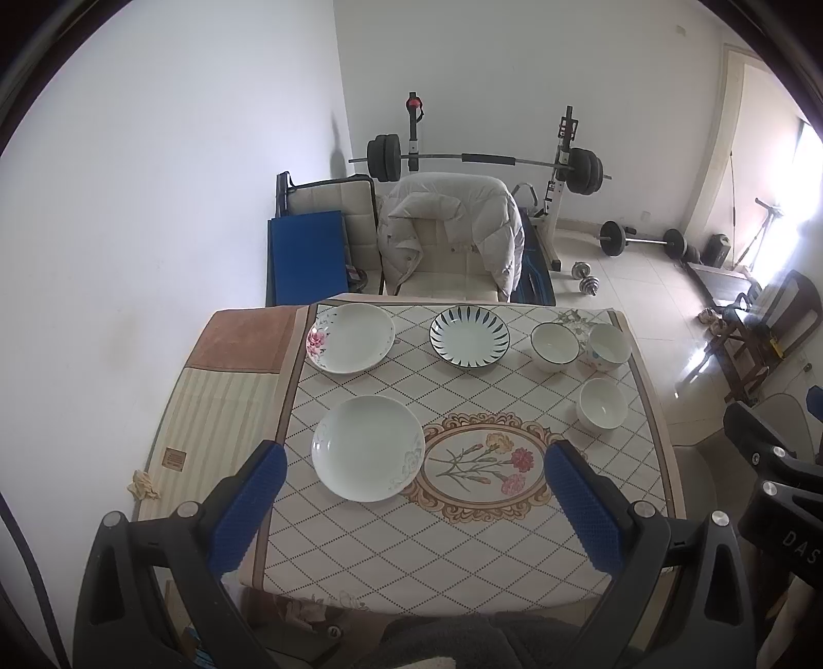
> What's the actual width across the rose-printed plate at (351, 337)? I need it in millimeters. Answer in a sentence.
In reality, the rose-printed plate at (351, 337) is 210 mm wide.
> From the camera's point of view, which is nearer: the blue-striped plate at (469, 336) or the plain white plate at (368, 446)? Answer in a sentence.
Looking at the blue-striped plate at (469, 336) and the plain white plate at (368, 446), the camera sits closer to the plain white plate.
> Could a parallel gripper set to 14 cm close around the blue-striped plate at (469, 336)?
no
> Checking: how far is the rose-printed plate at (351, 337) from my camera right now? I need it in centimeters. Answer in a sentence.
The camera sees the rose-printed plate at (351, 337) at a depth of 74.2 cm.
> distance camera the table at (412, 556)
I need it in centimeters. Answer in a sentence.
The table at (412, 556) appears at a camera distance of 44.5 cm.
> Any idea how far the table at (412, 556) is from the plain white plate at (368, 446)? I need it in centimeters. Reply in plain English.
Straight-line distance, the table at (412, 556) to the plain white plate at (368, 446): 22.2 cm.
